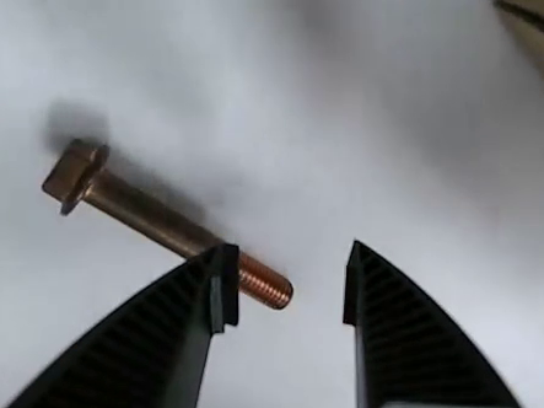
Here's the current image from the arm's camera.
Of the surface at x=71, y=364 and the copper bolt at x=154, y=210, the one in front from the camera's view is the surface at x=71, y=364.
